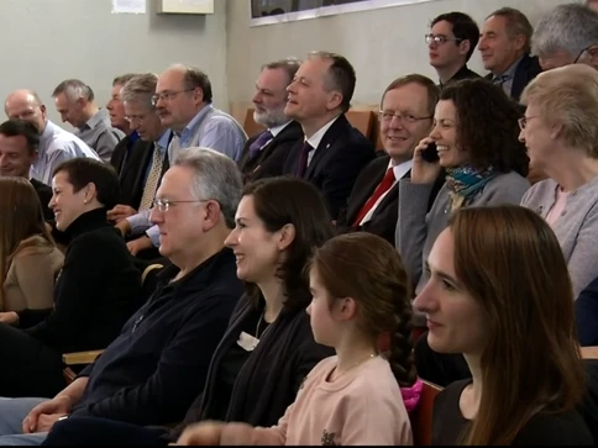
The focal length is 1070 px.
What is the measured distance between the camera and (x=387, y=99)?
12.6 feet

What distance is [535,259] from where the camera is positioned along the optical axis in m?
1.71

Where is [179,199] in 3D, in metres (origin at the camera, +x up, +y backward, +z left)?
(0.07, -3.02, 0.34)

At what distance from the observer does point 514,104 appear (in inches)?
128

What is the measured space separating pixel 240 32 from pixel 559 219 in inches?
203

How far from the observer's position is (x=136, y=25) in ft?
26.0

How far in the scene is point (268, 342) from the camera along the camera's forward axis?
2.43 m

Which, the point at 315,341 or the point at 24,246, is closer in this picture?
the point at 315,341

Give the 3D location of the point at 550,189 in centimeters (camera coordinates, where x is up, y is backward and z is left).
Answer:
(10, -306, -71)

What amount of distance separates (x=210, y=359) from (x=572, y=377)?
4.19ft

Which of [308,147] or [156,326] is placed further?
[308,147]

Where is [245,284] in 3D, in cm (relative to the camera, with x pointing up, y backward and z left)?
(-15, -269, 14)

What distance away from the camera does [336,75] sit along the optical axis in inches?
177

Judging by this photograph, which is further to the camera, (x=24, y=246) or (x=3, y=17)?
(x=3, y=17)

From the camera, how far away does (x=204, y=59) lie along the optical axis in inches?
317

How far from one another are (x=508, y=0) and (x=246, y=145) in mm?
1396

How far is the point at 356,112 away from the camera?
5347 millimetres

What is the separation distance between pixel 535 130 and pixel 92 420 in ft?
4.63

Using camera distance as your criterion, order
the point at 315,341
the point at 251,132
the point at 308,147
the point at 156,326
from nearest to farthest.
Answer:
the point at 315,341
the point at 156,326
the point at 308,147
the point at 251,132

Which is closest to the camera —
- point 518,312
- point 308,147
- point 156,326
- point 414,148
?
point 518,312

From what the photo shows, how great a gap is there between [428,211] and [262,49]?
4.06 metres

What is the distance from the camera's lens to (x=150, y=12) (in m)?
7.95

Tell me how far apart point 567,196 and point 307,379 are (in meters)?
1.13
